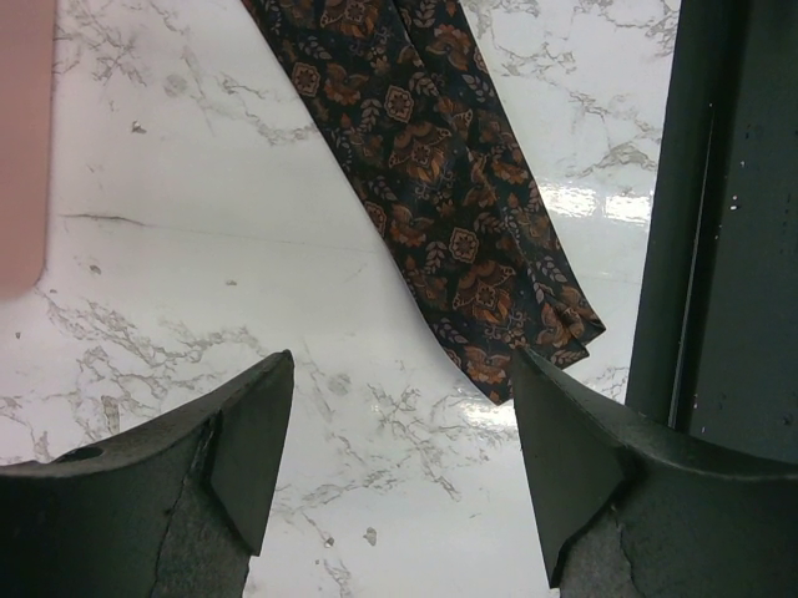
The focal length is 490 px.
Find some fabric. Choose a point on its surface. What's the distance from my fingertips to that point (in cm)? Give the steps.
Where the fingertips would meet: pixel (400, 361), depth ≈ 14.9 cm
Fabric: pixel (389, 75), depth ≈ 26.7 cm
Forward = object depth - fingertip depth = 26.7 - 14.9 = 11.8 cm
Right of the fingertips ≈ -0.7 cm
Down from the fingertips ≈ -14.2 cm
Straight-line distance = √(forward² + right² + down²) = √(11.8² + (-0.7)² + (-14.2)²) = 18.5 cm
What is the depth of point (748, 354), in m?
0.28
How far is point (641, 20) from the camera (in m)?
0.28
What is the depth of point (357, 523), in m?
0.29
